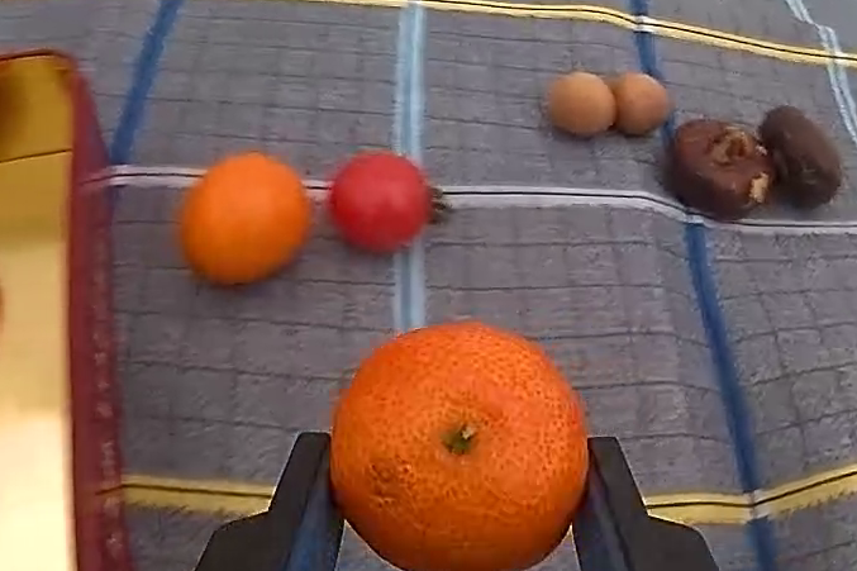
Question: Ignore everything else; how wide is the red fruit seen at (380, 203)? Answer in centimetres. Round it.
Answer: 3 cm

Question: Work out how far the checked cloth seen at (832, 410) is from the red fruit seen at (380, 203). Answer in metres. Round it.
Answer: 0.15 m

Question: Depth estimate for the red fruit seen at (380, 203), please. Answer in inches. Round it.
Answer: 9 in

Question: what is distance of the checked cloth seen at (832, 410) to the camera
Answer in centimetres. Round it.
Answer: 22 cm

